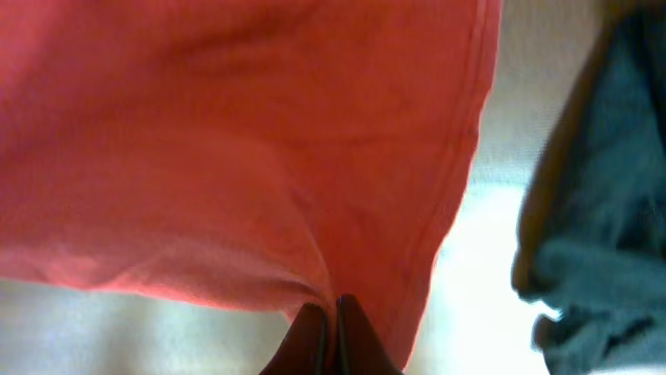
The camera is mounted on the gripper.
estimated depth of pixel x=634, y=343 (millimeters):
303
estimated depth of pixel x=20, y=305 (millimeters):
367
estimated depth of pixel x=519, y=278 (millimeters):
313
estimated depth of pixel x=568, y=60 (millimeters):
244
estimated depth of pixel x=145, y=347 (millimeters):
378
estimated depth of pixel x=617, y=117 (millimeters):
234
